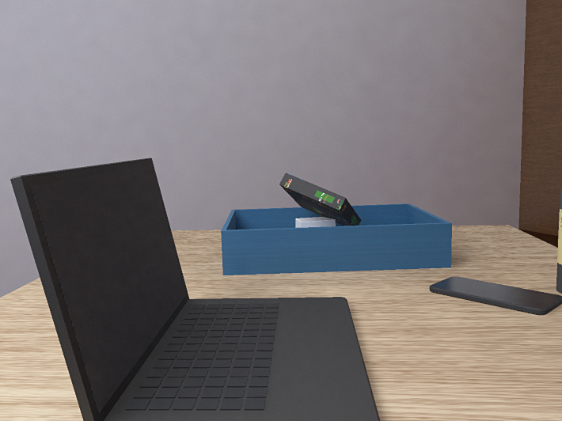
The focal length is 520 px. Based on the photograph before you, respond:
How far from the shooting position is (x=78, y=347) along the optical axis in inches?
15.23

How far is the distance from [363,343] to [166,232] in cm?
28.2

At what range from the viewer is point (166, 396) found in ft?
1.42

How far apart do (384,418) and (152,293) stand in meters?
0.28

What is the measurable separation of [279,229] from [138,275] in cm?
35.3

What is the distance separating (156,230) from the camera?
0.63 meters

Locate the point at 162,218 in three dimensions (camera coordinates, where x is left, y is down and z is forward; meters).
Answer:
(0.151, 0.011, 0.663)

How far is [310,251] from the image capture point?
0.86 m

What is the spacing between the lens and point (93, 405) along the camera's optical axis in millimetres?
388

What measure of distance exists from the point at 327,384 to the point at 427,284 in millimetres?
377

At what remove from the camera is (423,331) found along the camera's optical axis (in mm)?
593

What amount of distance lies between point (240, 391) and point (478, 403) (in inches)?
7.79

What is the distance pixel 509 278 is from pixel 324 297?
311 millimetres

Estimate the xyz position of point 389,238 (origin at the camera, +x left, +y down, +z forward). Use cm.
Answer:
(-17.9, 4.6, 86.2)

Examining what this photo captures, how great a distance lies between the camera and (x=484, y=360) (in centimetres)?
51.5

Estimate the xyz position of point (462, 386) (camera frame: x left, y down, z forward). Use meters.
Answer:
(-0.161, 0.156, 0.464)

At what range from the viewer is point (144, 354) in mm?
507

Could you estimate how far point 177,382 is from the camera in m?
0.46
